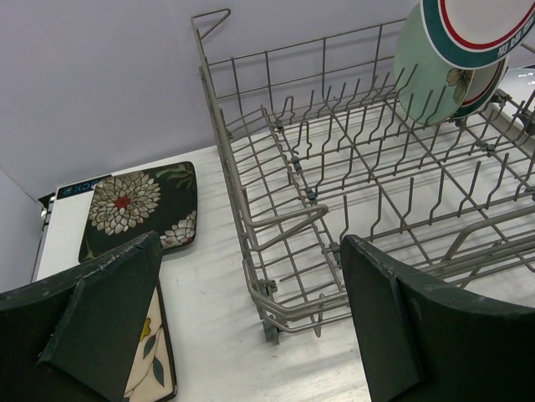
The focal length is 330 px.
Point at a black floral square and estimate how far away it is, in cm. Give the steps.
Pixel: (138, 203)
Endpoints: (88, 217), (196, 204)
Apparent span = sqrt((196 - 88)**2 + (217 - 204)**2) = 109 px
Actual span ~ 19.4 cm
Depth = focal length * actual span / apparent span = 330 * 19.4 / 109 = 58.7 cm
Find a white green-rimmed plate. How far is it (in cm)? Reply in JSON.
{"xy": [431, 91], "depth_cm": 54.8}
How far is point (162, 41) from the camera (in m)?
0.521
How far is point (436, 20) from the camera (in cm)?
44.5
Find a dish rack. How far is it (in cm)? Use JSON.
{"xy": [326, 159], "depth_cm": 59.9}
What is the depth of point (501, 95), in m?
0.545
